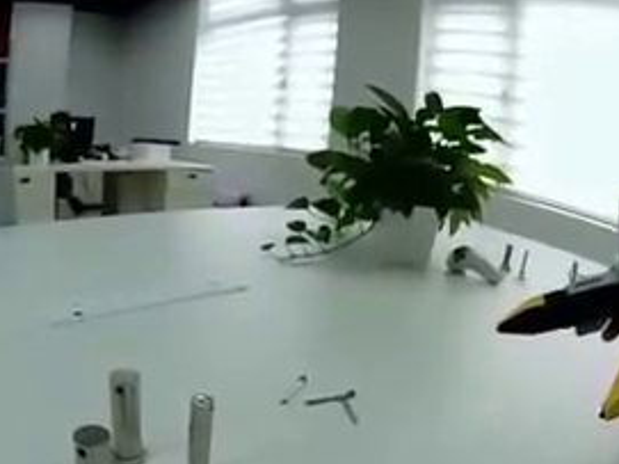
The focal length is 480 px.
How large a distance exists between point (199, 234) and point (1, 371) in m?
0.681

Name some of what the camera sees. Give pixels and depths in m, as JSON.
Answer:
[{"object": "metal pins", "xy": [124, 424], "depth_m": 0.263}]

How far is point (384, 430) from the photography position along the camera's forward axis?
36.2 centimetres

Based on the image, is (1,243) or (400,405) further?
(1,243)

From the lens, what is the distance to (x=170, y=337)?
480 mm

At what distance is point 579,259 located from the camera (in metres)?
1.686

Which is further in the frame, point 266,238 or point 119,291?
point 266,238

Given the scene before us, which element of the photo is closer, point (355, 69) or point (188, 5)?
point (355, 69)

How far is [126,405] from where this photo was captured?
0.260 meters

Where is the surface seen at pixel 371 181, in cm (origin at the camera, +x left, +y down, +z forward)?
(-11.8, -9.7, 91.0)

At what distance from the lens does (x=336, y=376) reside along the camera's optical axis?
0.446m

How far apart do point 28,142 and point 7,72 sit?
2.089m

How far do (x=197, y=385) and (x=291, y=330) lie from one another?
6.87 inches

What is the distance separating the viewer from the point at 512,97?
2.367 metres

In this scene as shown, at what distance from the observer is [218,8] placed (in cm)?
405.8

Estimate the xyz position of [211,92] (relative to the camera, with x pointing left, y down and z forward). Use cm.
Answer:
(81.9, -126.6, 413.7)

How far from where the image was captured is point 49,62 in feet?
15.135

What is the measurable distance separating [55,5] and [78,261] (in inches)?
208.54
